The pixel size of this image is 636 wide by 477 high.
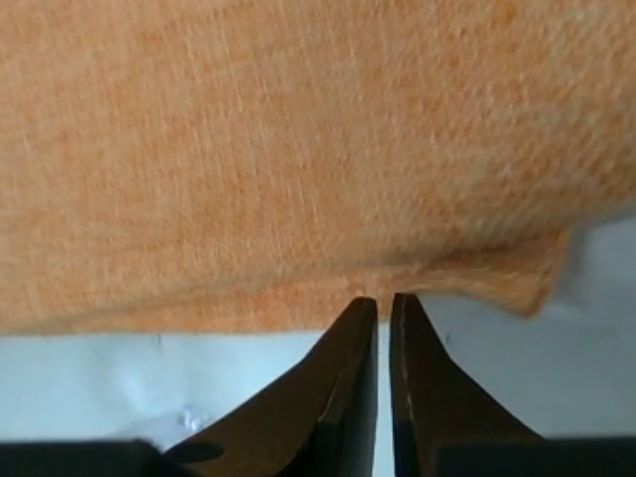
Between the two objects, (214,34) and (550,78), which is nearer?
(550,78)

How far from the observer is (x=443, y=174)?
0.138 m

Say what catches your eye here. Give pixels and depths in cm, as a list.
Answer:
- placemat (279, 28): 15.9 cm

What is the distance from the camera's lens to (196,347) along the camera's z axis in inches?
8.65

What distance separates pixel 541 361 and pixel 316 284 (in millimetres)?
55

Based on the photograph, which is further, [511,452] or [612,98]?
[612,98]

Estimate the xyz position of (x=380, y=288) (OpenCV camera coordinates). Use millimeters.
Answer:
(14, 11, 161)

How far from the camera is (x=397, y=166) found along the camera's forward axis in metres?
0.146

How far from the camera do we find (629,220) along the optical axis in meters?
0.125

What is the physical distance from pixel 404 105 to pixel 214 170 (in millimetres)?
59

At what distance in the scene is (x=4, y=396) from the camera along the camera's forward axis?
316 mm

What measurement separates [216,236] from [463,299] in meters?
0.066

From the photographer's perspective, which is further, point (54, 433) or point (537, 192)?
point (54, 433)

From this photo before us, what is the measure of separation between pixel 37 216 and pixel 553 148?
0.574ft

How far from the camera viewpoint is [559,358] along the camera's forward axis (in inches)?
5.55

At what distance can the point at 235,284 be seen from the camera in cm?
18.7

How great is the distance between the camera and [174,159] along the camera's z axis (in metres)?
0.191

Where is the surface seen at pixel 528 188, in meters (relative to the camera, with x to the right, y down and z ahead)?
(0.038, -0.009, 0.129)
